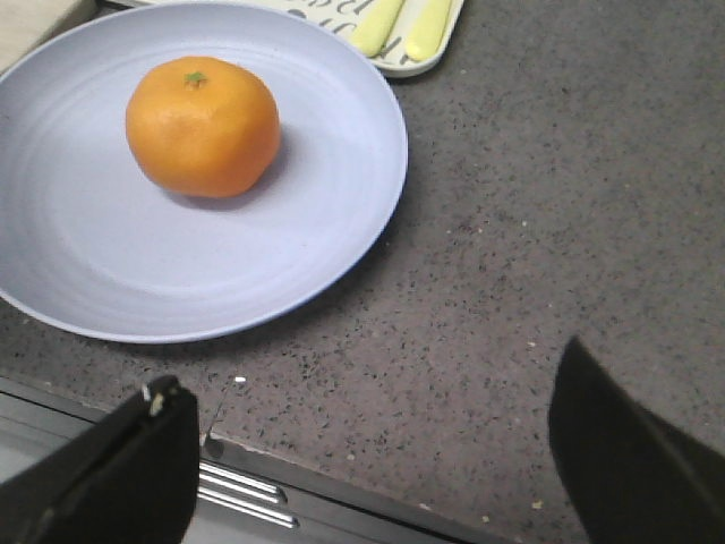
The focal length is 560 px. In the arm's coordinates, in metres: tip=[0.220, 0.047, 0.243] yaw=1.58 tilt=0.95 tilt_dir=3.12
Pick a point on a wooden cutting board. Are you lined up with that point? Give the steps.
Wooden cutting board: at (28, 22)
Going straight down, the gripper lands at: (360, 521)
Gap right in the image ≈ -0.206 m
Gap up in the image ≈ 0.283 m
Image right, in the arm's axes = (cos(yaw), sin(yaw)) = (cos(1.58), sin(1.58)) = (-0.009, 1.000)
Image up, in the arm's axes = (-sin(yaw), cos(yaw)) = (-1.000, -0.009)
Move = gap right × image right + gap up × image up = -0.206 × (-0.009, 1.000) + 0.283 × (-1.000, -0.009) = (-0.281, -0.209) m
Goal = tip + move = (0.220, 0.047) + (-0.281, -0.209) = (-0.061, -0.162) m
Distance to move = √((-0.281)² + (-0.209)²) = 0.350 m
Lined up (within 0.02 m)? 0.350 ≥ 0.02, so no
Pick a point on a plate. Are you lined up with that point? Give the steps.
Plate: at (109, 257)
Going straight down, the gripper lands at: (360, 521)
Gap right in the image ≈ -0.124 m
Gap up in the image ≈ 0.119 m
Image right, in the arm's axes = (cos(yaw), sin(yaw)) = (cos(1.58), sin(1.58)) = (-0.009, 1.000)
Image up, in the arm's axes = (-sin(yaw), cos(yaw)) = (-1.000, -0.009)
Move = gap right × image right + gap up × image up = -0.124 × (-0.009, 1.000) + 0.119 × (-1.000, -0.009) = (-0.118, -0.125) m
Goal = tip + move = (0.220, 0.047) + (-0.118, -0.125) = (0.102, -0.078) m
Distance to move = √((-0.118)² + (-0.125)²) = 0.172 m
Lined up (within 0.02 m)? 0.172 ≥ 0.02, so no
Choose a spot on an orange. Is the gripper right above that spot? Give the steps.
Orange: at (202, 118)
Going straight down, the gripper lands at: (360, 521)
Gap right in the image ≈ -0.072 m
Gap up in the image ≈ 0.157 m
Image right, in the arm's axes = (cos(yaw), sin(yaw)) = (cos(1.58), sin(1.58)) = (-0.009, 1.000)
Image up, in the arm's axes = (-sin(yaw), cos(yaw)) = (-1.000, -0.009)
Move = gap right × image right + gap up × image up = -0.072 × (-0.009, 1.000) + 0.157 × (-1.000, -0.009) = (-0.156, -0.073) m
Goal = tip + move = (0.220, 0.047) + (-0.156, -0.073) = (0.064, -0.026) m
Distance to move = √((-0.156)² + (-0.073)²) = 0.172 m
Lined up (within 0.02 m)? 0.172 ≥ 0.02, so no
